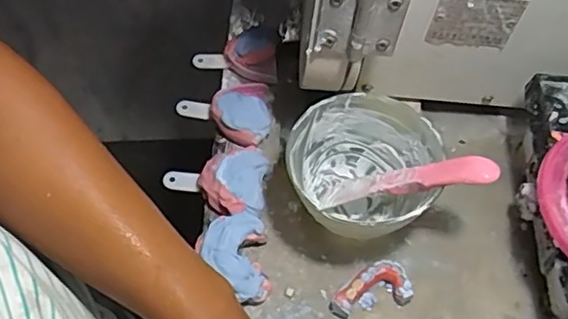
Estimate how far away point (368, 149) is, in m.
0.479
